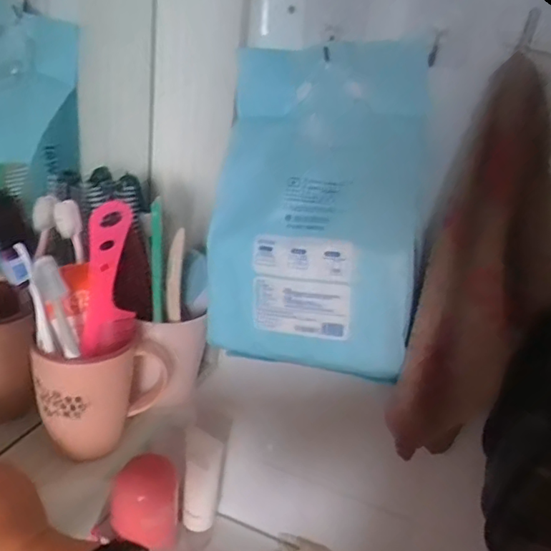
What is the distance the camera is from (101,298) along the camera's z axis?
45.2cm

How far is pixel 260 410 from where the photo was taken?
68.3 centimetres

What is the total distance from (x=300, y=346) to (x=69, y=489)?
0.748 feet

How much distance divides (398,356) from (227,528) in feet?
1.350

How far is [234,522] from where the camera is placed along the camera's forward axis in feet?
2.482

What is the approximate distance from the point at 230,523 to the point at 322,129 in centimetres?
53.3

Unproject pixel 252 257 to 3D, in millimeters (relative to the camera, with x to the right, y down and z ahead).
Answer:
(-21, -16, 508)

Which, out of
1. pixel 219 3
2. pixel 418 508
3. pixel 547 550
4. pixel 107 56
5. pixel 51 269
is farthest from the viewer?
pixel 418 508

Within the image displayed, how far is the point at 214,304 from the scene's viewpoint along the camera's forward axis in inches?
20.90

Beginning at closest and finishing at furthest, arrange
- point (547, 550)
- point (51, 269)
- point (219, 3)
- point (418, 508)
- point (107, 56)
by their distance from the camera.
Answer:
point (51, 269) < point (547, 550) < point (219, 3) < point (107, 56) < point (418, 508)

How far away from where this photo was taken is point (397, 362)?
0.485 meters

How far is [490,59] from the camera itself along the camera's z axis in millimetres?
472

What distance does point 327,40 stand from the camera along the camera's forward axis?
508 mm

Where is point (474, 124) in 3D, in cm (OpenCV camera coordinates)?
(16.1, -12.3, 46.1)

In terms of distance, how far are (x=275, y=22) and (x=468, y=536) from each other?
0.565 metres

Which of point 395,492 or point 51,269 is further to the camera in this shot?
point 395,492

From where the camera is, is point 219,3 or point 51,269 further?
point 219,3

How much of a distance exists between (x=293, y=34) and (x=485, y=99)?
0.605 feet

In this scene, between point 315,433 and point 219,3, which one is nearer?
point 219,3

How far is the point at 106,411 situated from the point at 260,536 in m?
0.373

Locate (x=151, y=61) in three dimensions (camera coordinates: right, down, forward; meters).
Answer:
(-0.122, -0.210, 0.559)

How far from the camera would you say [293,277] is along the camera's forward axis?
49.9 cm

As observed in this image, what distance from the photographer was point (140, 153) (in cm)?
60.0
